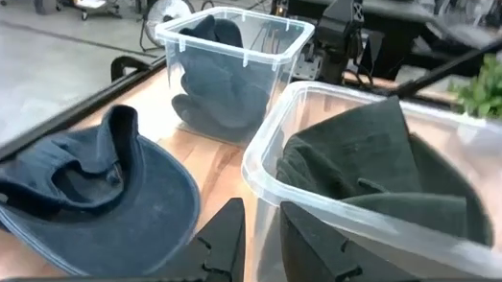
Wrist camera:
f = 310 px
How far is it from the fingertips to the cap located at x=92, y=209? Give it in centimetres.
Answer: I'd put it at 27.3 centimetres.
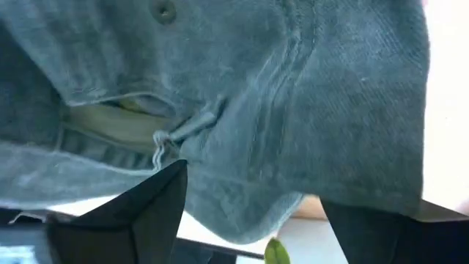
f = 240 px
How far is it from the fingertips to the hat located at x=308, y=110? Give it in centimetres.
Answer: I'd put it at 3.8 centimetres.
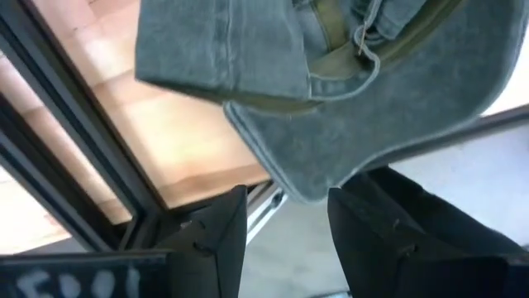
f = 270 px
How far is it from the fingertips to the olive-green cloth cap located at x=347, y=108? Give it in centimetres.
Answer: I'd put it at 8.3 centimetres.
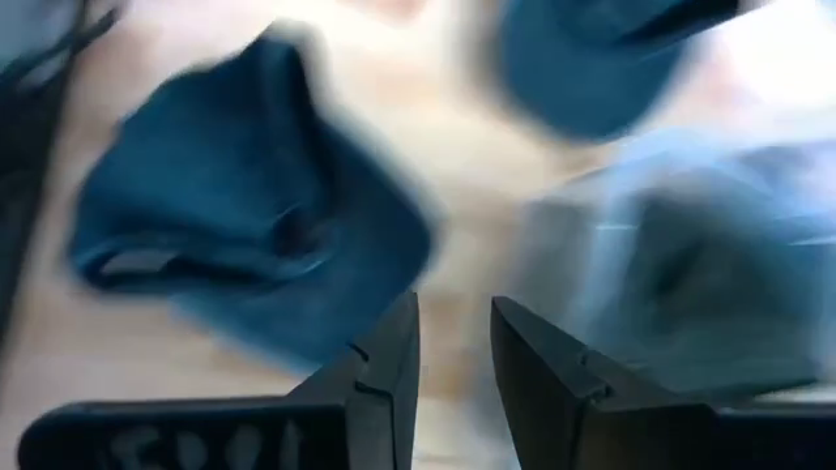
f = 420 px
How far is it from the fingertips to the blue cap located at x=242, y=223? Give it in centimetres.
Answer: I'd put it at 21.4 centimetres.
